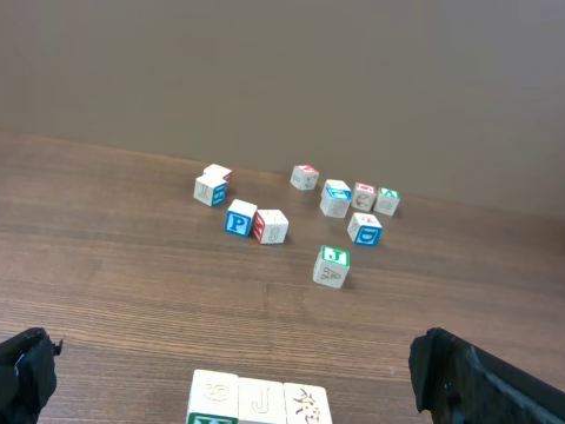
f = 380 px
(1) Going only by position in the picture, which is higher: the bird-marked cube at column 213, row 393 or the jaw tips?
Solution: The jaw tips
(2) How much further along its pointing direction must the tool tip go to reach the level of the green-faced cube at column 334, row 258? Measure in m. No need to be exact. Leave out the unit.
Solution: 0.27
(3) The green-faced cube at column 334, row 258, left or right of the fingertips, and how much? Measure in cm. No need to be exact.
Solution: right by 10
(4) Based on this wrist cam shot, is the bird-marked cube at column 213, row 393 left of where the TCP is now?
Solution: Yes
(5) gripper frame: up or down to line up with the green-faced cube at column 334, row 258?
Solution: down
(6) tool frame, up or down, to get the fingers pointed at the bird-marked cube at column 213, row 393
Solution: down
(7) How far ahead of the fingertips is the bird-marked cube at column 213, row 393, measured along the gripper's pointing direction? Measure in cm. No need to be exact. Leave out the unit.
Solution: 9
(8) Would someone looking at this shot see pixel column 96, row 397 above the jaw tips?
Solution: No
